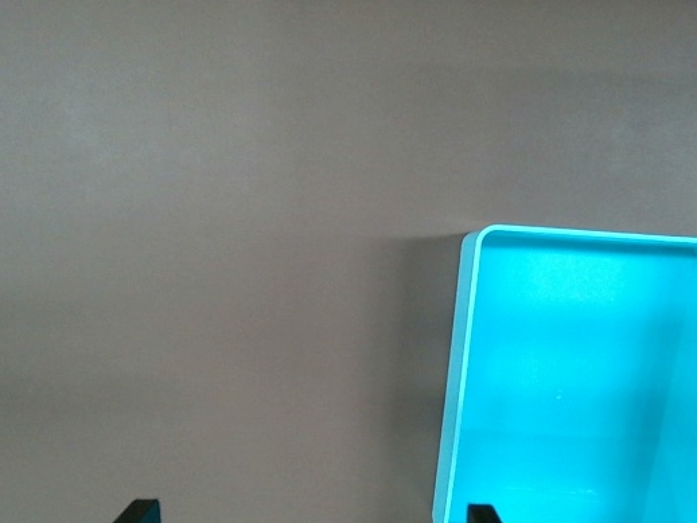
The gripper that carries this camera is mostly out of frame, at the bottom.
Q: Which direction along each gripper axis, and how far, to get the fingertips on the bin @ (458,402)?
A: 97 millimetres right, 32 millimetres down and 251 millimetres forward
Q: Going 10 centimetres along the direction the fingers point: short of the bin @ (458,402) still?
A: Yes
